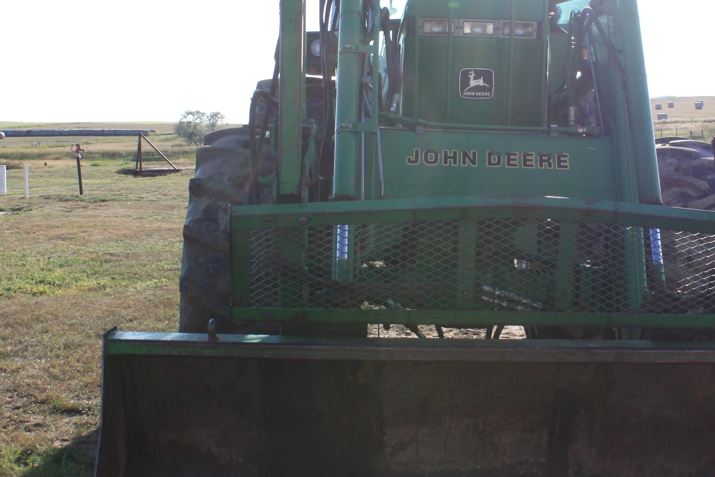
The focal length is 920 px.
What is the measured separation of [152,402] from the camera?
11.5ft

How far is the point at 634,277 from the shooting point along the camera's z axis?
341cm

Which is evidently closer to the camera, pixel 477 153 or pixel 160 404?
pixel 160 404

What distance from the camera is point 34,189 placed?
863 inches

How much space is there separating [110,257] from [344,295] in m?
7.54

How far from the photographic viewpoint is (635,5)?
4198 mm

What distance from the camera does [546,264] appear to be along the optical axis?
343 centimetres

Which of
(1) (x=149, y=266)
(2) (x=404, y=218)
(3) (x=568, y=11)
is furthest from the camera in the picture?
(1) (x=149, y=266)

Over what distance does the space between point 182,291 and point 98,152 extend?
43.6 meters

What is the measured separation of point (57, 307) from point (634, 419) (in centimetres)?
552

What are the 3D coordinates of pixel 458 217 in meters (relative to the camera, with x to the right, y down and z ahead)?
(0.35, -0.07, 3.19)

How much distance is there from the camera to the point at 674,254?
3.52 meters

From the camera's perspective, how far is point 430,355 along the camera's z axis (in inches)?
126

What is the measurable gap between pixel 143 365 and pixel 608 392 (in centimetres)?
174

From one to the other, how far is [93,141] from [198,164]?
58.2m

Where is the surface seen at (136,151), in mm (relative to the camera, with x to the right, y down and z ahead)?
(-11037, -4415, 47071)

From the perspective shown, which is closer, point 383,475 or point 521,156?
point 383,475

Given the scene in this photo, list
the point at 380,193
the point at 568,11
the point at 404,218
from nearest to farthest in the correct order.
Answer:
the point at 404,218 → the point at 380,193 → the point at 568,11

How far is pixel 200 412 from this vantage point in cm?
350

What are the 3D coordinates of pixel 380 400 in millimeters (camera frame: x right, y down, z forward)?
(89, 601, 3454)

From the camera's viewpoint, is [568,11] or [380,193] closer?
[380,193]

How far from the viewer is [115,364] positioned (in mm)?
3408

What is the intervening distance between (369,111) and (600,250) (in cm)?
142
